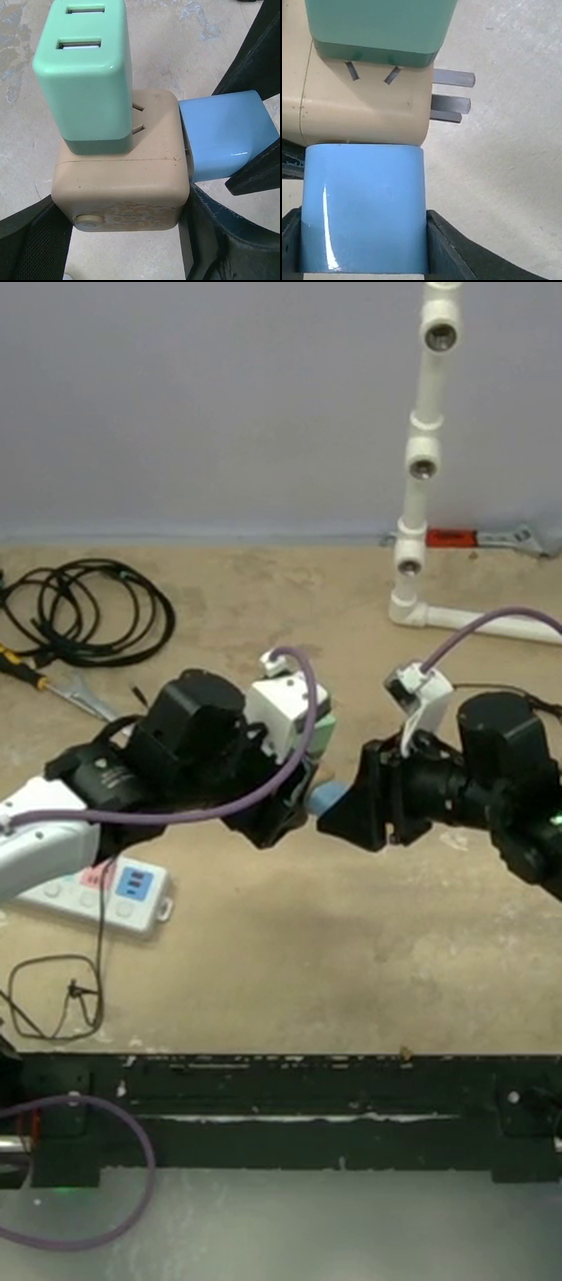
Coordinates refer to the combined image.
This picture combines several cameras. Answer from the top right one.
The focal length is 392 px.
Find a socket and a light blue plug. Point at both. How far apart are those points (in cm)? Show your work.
Socket: at (342, 106), depth ≈ 12.7 cm
Light blue plug: at (363, 202), depth ≈ 12.5 cm
Difference in the image plane ≈ 3.1 cm
Depth difference = 12.7 - 12.5 = 0.2 cm
Distance = sqrt(difference in the image plane^2 + depth difference^2) = sqrt(3.1^2 + 0.2^2) = 3.1 cm
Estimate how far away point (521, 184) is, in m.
0.272
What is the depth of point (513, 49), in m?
0.294
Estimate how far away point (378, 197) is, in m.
0.125
